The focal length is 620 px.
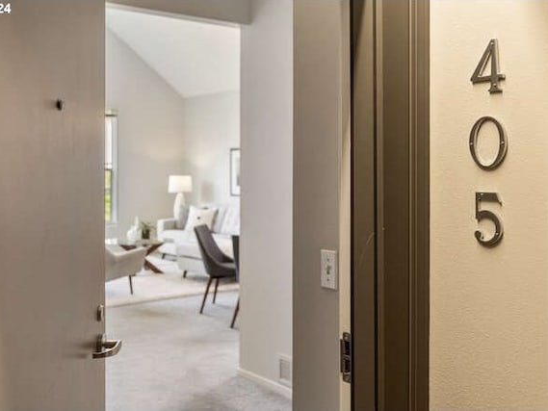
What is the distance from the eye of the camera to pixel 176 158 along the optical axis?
1088 cm

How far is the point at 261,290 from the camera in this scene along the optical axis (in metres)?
4.10

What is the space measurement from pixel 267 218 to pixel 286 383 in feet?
3.45

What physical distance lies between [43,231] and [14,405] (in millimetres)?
326

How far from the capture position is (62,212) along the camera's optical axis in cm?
131

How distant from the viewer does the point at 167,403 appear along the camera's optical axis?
12.4 feet

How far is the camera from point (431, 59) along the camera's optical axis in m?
1.45

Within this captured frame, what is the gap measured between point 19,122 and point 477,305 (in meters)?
1.03

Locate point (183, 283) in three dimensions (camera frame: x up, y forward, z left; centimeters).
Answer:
(-99, 785, 115)

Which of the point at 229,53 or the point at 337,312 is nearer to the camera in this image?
the point at 337,312

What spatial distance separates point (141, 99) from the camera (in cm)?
1031

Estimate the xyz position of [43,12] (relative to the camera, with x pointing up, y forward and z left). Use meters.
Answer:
(0.38, 1.22, 0.46)

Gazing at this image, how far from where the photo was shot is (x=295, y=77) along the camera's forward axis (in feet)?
6.03

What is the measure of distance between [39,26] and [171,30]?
309 inches

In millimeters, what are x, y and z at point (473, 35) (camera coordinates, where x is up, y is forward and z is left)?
(386, 1398, -452)

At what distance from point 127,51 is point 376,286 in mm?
9385

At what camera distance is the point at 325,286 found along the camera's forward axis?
5.63 feet

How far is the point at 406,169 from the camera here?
1.40m

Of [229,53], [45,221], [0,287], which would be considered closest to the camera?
[0,287]

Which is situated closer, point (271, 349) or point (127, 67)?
point (271, 349)

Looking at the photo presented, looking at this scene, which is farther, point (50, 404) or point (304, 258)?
point (304, 258)

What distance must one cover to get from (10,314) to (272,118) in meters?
3.02

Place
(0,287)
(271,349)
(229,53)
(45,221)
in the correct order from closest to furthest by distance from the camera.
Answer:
(0,287) → (45,221) → (271,349) → (229,53)
